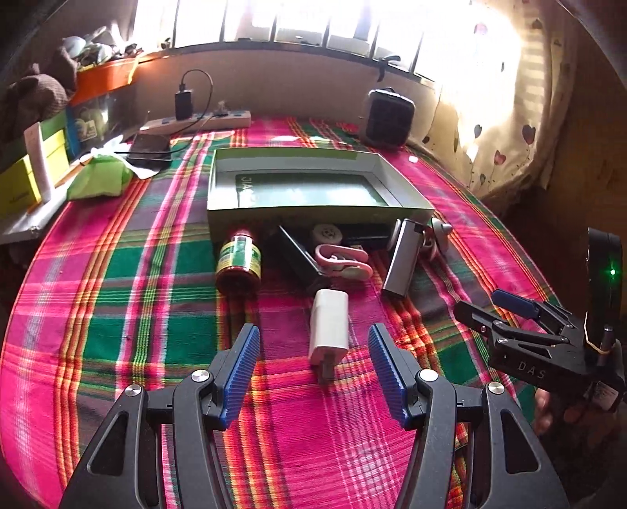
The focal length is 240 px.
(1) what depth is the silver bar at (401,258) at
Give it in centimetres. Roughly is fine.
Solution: 20 cm
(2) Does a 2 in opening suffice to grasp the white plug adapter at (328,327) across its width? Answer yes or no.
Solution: yes
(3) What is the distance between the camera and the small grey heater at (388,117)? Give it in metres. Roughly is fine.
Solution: 0.43 m
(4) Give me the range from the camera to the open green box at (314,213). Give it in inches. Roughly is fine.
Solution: 8 in
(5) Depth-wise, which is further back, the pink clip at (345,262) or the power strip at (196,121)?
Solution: the power strip
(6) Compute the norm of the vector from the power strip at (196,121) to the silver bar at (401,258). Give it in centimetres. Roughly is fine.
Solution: 48 cm
